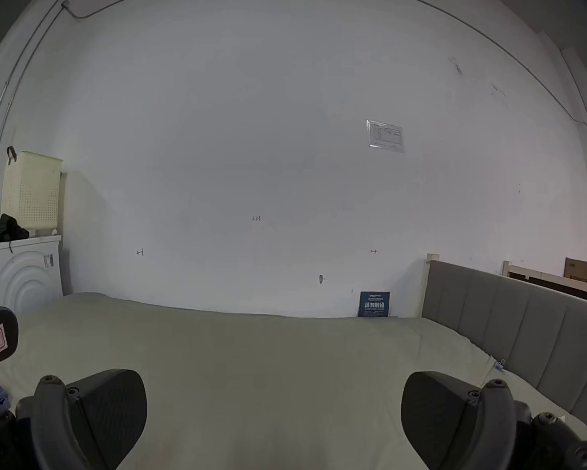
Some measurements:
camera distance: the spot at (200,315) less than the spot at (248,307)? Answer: yes
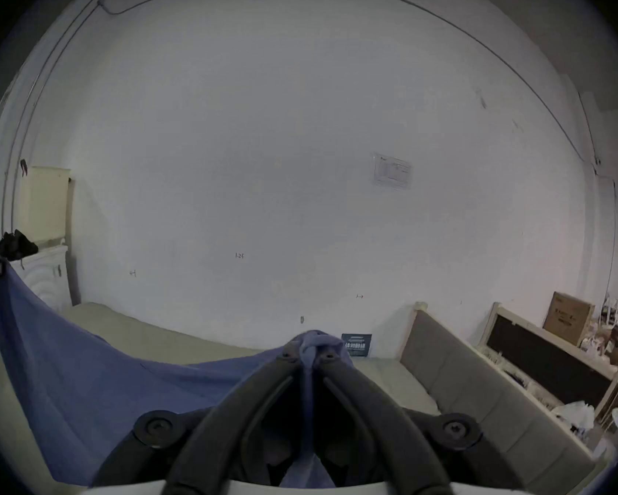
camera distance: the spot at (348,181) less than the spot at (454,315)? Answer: yes
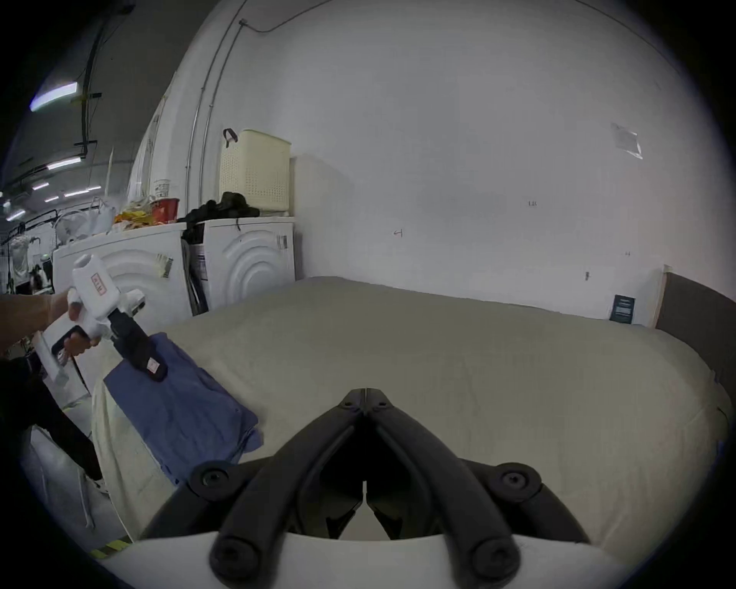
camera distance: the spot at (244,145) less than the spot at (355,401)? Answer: no
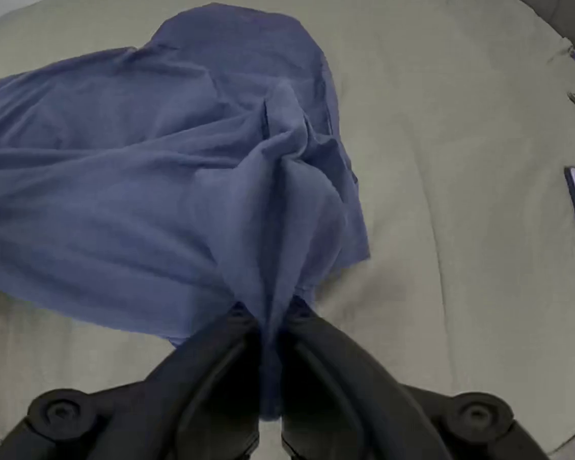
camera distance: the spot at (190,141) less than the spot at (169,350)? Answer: no
